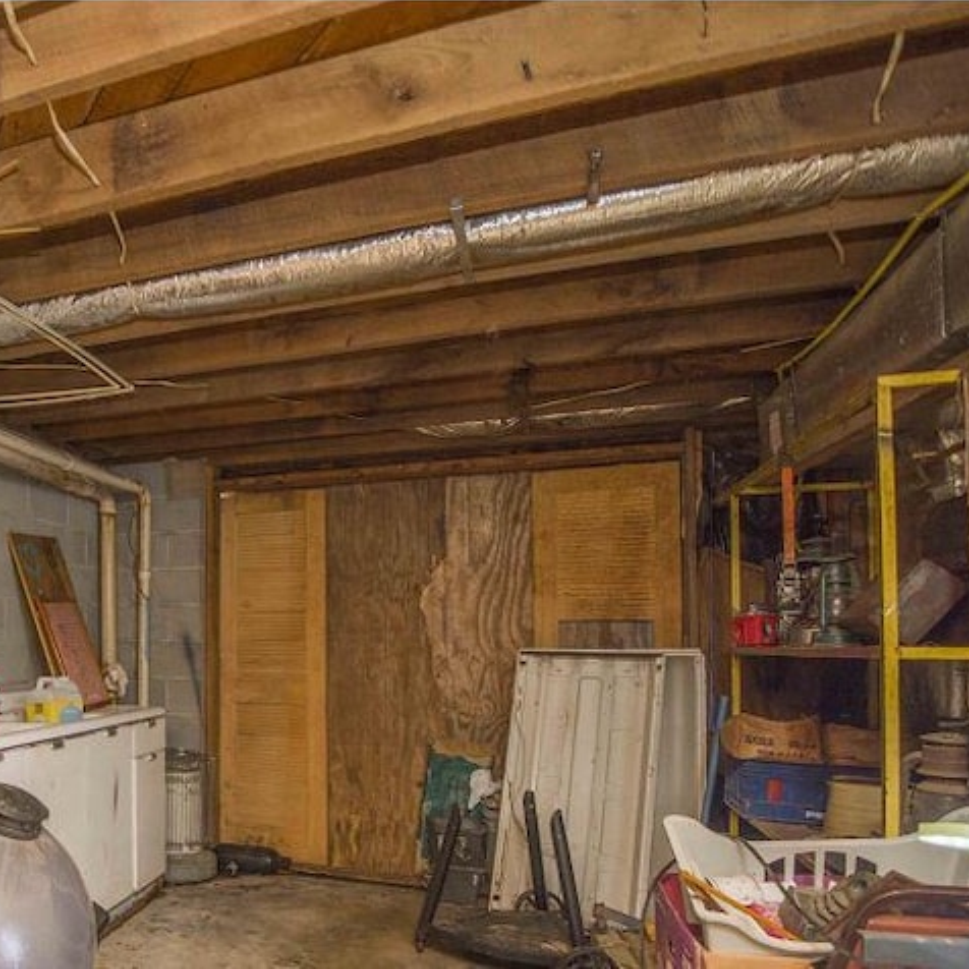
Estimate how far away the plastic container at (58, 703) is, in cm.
339.5
